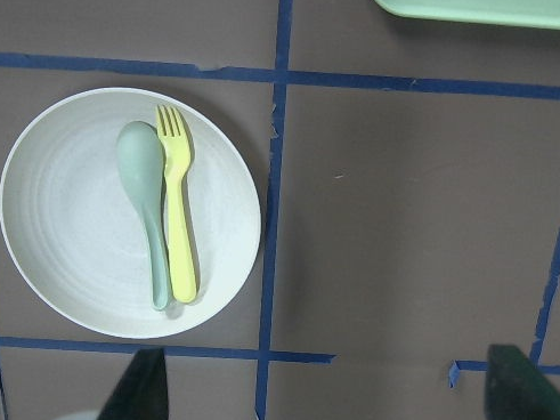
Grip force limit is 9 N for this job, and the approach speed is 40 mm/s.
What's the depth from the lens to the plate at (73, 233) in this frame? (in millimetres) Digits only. 435
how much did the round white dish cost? Can't tell the price from a photo.
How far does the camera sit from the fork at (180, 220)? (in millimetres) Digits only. 423
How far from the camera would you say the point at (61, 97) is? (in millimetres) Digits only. 411
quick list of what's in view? White plate, spoon, fork, blue tape, part of a green object, dark gripper tips
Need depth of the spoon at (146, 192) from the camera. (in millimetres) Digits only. 412
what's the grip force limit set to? 9 N
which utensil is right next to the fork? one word Spoon
